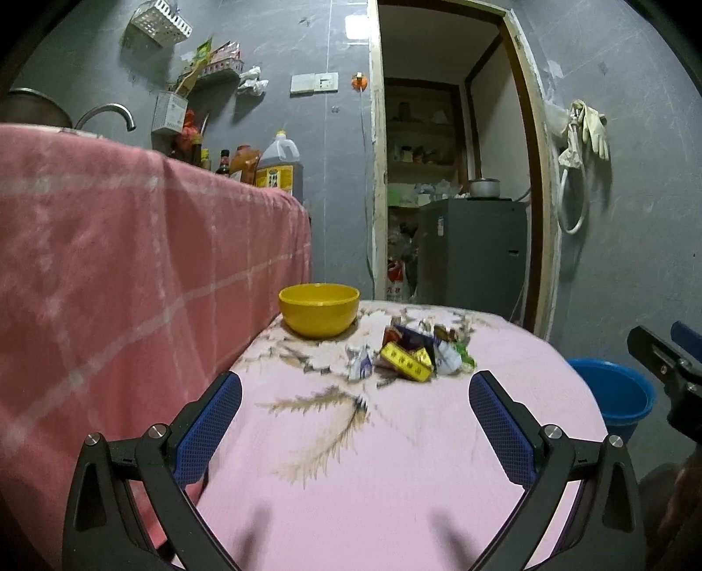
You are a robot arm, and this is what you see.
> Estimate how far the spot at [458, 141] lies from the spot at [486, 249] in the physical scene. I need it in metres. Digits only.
1.212
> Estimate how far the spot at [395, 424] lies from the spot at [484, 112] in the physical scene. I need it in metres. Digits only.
2.130
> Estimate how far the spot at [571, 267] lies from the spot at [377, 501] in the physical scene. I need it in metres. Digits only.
1.146
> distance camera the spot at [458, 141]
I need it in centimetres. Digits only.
181.5
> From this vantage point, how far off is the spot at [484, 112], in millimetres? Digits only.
1458
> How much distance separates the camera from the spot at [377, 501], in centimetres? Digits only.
14.1
